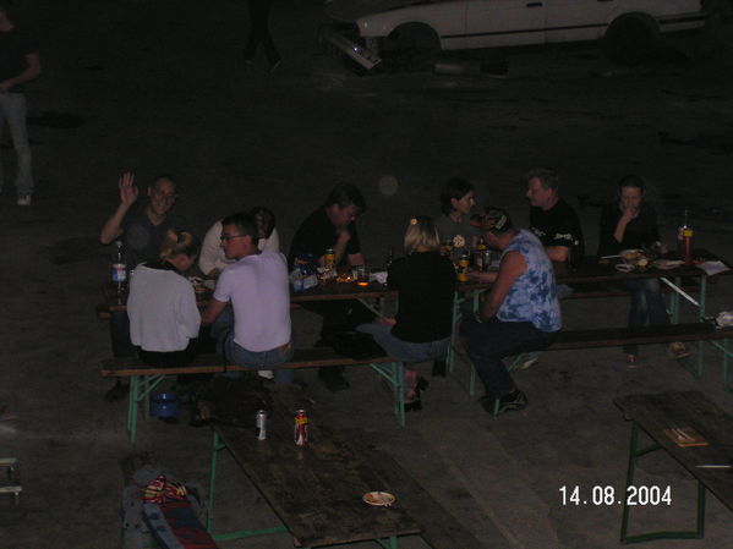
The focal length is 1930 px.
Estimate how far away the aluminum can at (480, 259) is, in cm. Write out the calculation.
Endpoints: (480, 244), (481, 270)
Actual size ≈ 18.1 cm
Size in pixels = √((481 − 480)² + (270 − 244)²) = 26 px
Depth = focal length × actual size ÷ size in pixels = 1930 × 18.1 ÷ 26 = 1343.6 cm
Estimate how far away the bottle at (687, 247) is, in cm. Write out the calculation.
Endpoints: (688, 226), (688, 264)
Actual size ≈ 26.1 cm
Size in pixels = 264 − 226 = 38 px
Depth = focal length × actual size ÷ size in pixels = 1930 × 26.1 ÷ 38 = 1325.6 cm
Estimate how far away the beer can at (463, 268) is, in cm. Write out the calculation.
Endpoints: (464, 253), (462, 282)
Actual size ≈ 19.4 cm
Size in pixels = √((464 − 462)² + (282 − 253)²) = 29 px
Depth = focal length × actual size ÷ size in pixels = 1930 × 19.4 ÷ 29 = 1291.1 cm
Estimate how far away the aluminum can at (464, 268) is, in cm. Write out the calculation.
Endpoints: (463, 254), (462, 282)
Actual size ≈ 18.9 cm
Size in pixels = √((463 − 462)² + (282 − 254)²) = 28 px
Depth = focal length × actual size ÷ size in pixels = 1930 × 18.9 ÷ 28 = 1302.8 cm
